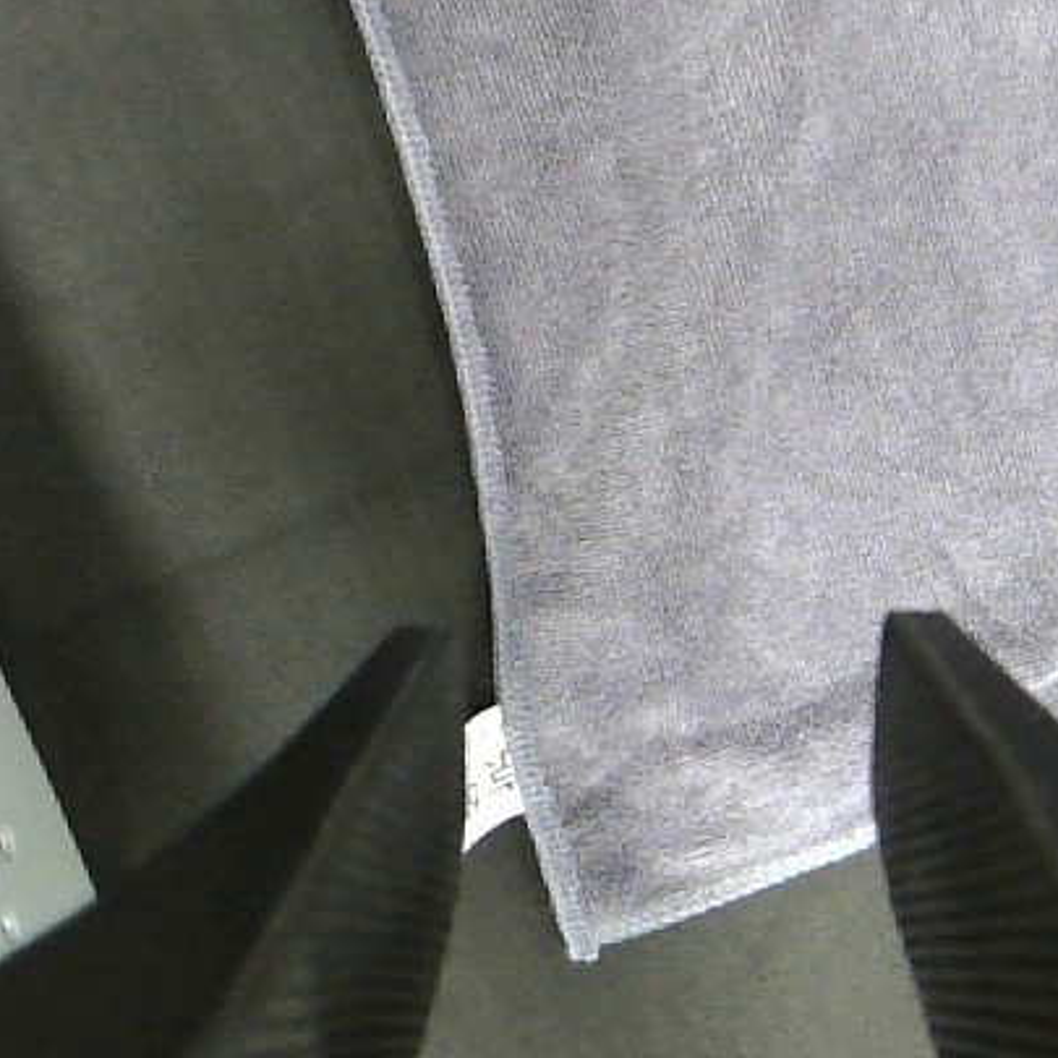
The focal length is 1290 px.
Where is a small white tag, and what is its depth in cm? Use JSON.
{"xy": [492, 785], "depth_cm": 26.6}
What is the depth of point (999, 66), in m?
0.266
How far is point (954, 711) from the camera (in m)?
0.097
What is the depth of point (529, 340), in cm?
26.0
